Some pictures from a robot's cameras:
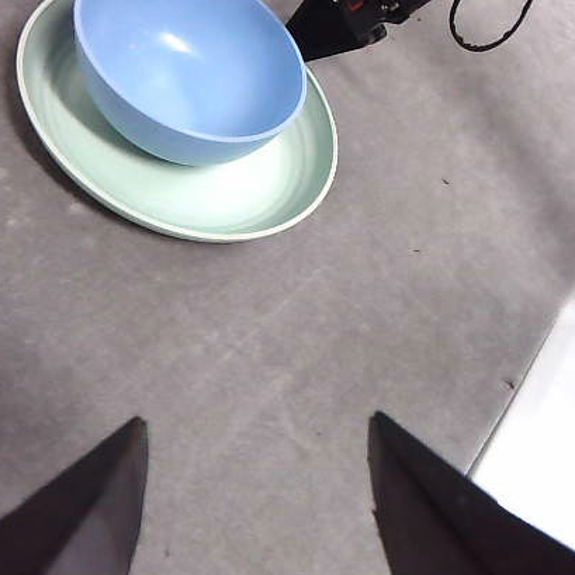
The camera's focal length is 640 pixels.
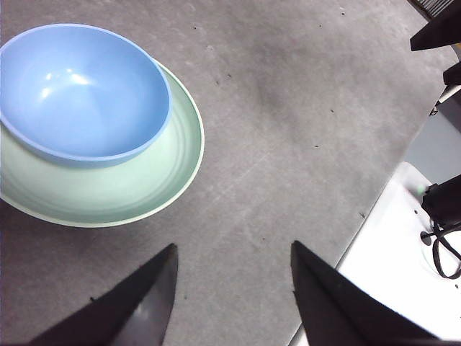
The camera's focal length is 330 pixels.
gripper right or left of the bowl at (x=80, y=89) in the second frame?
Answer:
right
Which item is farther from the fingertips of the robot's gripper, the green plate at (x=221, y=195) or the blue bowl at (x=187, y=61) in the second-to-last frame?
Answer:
the blue bowl
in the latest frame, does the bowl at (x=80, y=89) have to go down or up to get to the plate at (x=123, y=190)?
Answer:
down
